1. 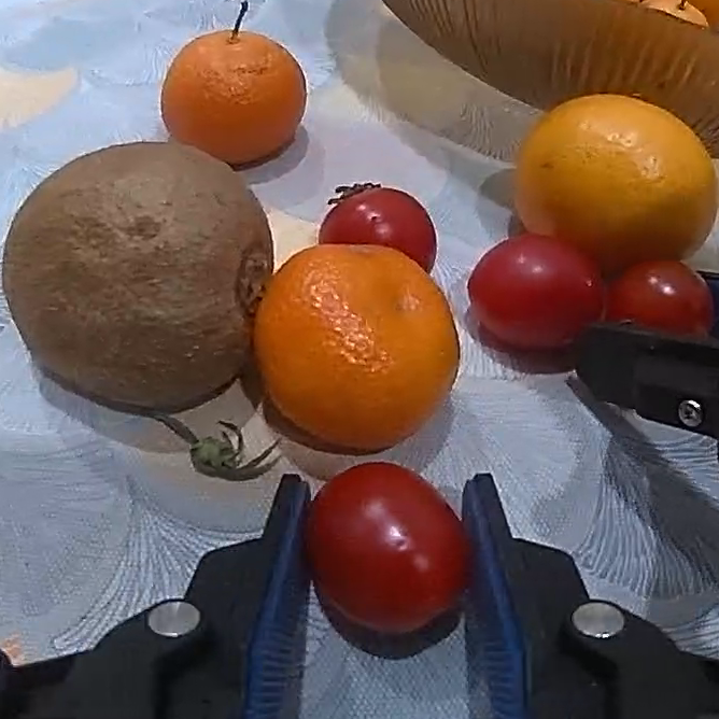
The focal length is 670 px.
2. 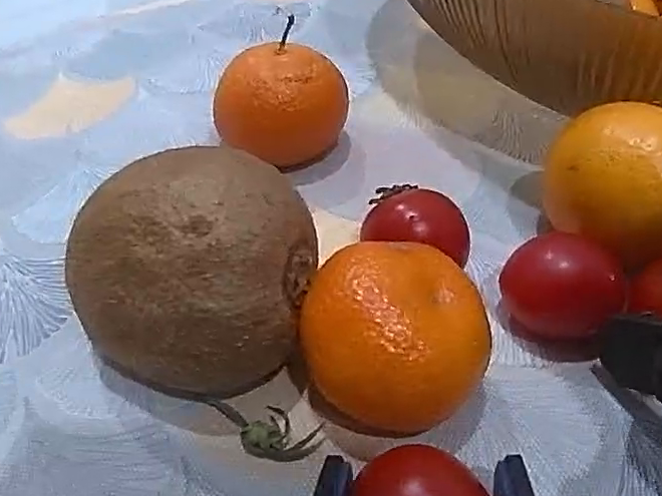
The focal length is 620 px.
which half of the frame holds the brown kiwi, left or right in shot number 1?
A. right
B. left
B. left
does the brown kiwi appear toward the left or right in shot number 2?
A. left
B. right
A. left
